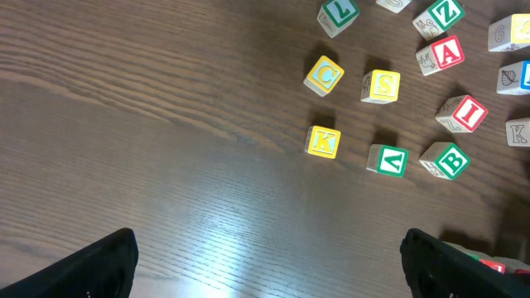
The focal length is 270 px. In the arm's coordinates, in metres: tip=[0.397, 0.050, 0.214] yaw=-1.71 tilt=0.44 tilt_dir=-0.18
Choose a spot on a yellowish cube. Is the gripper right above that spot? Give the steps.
Yellowish cube: pixel (323, 139)
Spot straight below the gripper: (262, 174)
Offset right in the image ≈ 0.064 m
Offset up in the image ≈ 0.041 m
Image right, in the arm's axes = (cos(yaw), sin(yaw)) = (cos(-1.71), sin(-1.71)) = (-0.139, -0.990)
Image up, in the arm's axes = (-sin(yaw), cos(yaw)) = (0.990, -0.139)
Move = offset right × image right + offset up × image up = 0.064 × (-0.139, -0.990) + 0.041 × (0.990, -0.139) = (0.032, -0.069) m
New position = tip + move = (0.397, 0.050) + (0.032, -0.069) = (0.429, -0.019) m
Length of the move = √(0.032² + (-0.069)²) = 0.076 m
Lined up (within 0.02 m)? 0.076 ≥ 0.02, so no
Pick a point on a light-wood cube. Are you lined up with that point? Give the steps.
Light-wood cube: pixel (379, 88)
Spot straight below the gripper: (262, 174)
Offset right in the image ≈ 0.123 m
Offset up in the image ≈ 0.096 m
Image right, in the arm's axes = (cos(yaw), sin(yaw)) = (cos(-1.71), sin(-1.71)) = (-0.139, -0.990)
Image up, in the arm's axes = (-sin(yaw), cos(yaw)) = (0.990, -0.139)
Move = offset right × image right + offset up × image up = 0.123 × (-0.139, -0.990) + 0.096 × (0.990, -0.139) = (0.078, -0.135) m
New position = tip + move = (0.397, 0.050) + (0.078, -0.135) = (0.475, -0.085) m
Length of the move = √(0.078² + (-0.135)²) = 0.156 m
Lined up (within 0.02 m)? 0.156 ≥ 0.02, so no
